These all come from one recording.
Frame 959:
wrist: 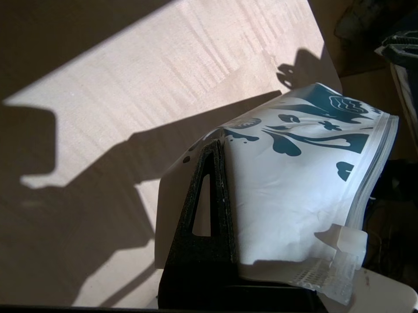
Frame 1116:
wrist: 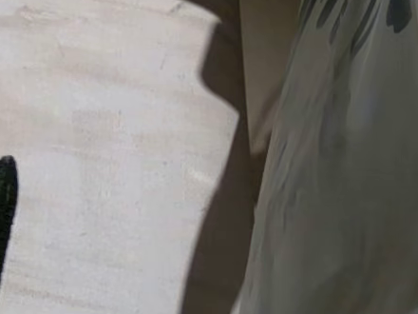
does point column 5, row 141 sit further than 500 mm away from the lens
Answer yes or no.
No.
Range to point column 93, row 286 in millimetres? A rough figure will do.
Approx. 243 mm.
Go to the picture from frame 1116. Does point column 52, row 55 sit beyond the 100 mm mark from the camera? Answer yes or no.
Yes.
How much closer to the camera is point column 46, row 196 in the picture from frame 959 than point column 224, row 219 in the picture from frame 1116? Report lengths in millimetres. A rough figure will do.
74 mm.
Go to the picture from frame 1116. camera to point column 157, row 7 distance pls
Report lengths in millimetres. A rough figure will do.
Approx. 323 mm.
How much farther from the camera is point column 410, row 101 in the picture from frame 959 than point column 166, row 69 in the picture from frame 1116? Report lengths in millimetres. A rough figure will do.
937 mm.
